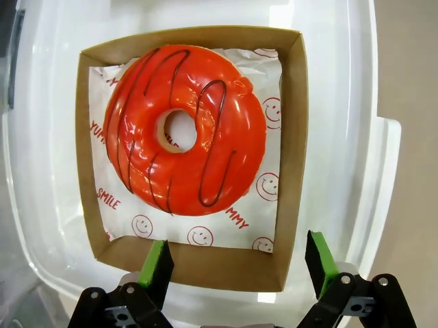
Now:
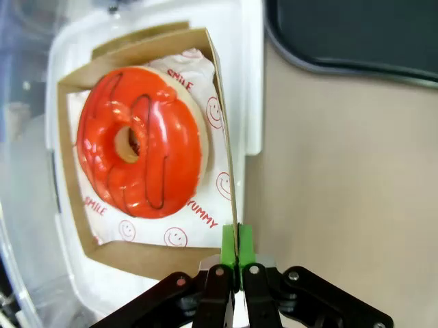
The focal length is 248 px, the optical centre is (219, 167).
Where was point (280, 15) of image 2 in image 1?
out of view
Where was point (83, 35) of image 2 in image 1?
out of view
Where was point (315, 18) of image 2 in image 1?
out of view
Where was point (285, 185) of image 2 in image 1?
[408, 30]
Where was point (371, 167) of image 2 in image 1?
out of view
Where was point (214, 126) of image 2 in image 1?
moved
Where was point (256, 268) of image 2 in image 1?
on the gripper
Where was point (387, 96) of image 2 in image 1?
out of view
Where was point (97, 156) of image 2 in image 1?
moved
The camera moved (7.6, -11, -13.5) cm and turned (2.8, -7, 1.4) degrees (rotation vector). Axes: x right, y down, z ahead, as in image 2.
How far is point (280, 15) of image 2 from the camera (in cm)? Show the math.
In image 1: out of view, so can't triangulate
Estimated depth ≈ 21.1 cm
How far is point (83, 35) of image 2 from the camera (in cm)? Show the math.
In image 1: out of view, so can't triangulate
Estimated depth ≈ 27.4 cm
